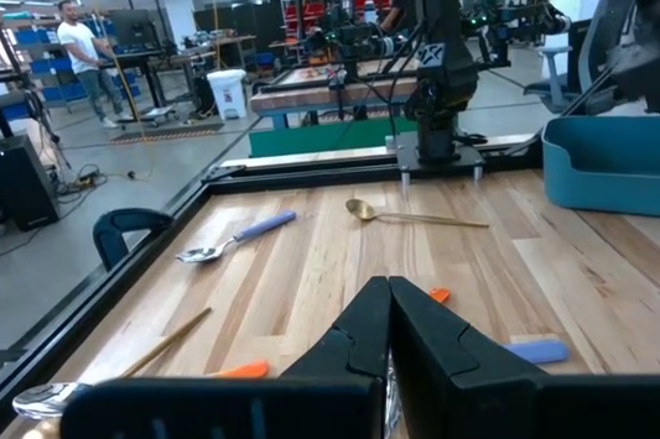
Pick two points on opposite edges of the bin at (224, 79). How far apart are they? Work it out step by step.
Actual span: about 57.3 cm
Edges: (226, 71), (232, 118)
Apparent span = sqrt((232 - 226)^2 + (118 - 71)^2) = 47 px
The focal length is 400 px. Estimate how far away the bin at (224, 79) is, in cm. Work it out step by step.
Depth = focal length * actual span / apparent span = 400 * 57.3 / 47 = 487.7 cm
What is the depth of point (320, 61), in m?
2.125
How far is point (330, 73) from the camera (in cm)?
175.3
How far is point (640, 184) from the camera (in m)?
0.436
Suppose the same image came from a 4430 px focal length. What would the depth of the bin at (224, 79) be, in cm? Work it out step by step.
Depth = focal length * actual span / apparent span = 4430 * 57.3 / 47 = 5400.8 cm
